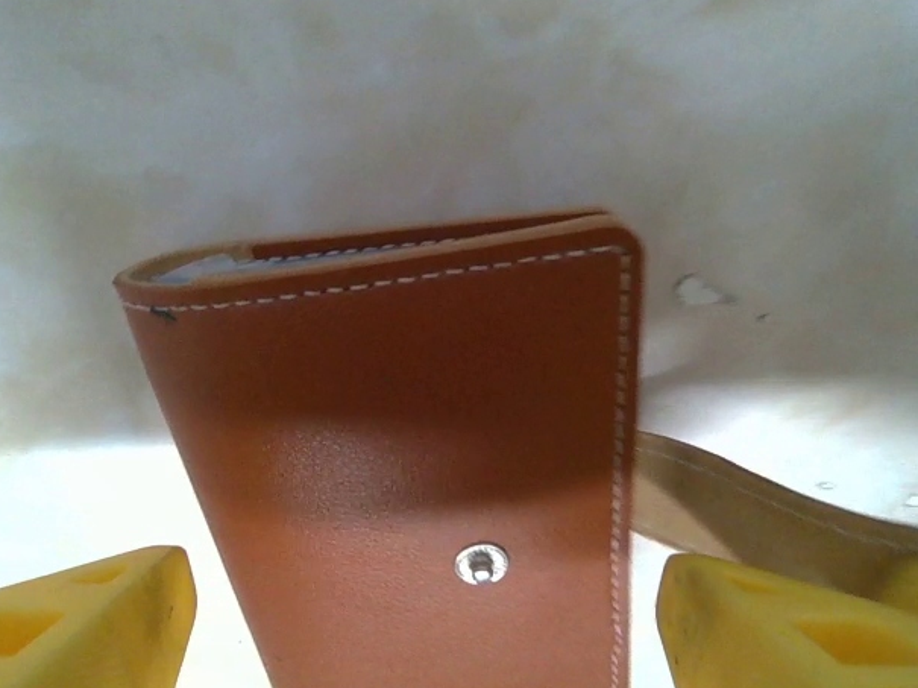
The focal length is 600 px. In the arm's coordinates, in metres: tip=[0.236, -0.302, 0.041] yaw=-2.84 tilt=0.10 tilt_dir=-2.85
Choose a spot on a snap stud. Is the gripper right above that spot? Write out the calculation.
Snap stud: pixel (481, 564)
Spot straight below the gripper: (425, 563)
Gap right in the image ≈ 0.009 m
Gap up in the image ≈ -0.002 m
Image right, in the arm's axes = (cos(yaw), sin(yaw)) = (cos(-2.84), sin(-2.84)) = (-0.955, -0.297)
Image up, in the arm's axes = (-sin(yaw), cos(yaw)) = (0.297, -0.955)
Move = gap right × image right + gap up × image up = 0.009 × (-0.955, -0.297) + (-0.002) × (0.297, -0.955) = (-0.009, -0.001) m
New position = tip + move = (0.236, -0.302) + (-0.009, -0.001) = (0.227, -0.303) m
Distance to move = √((-0.009)² + (-0.001)²) = 0.009 m
Lined up (within 0.02 m)? 0.009 < 0.02, so yes
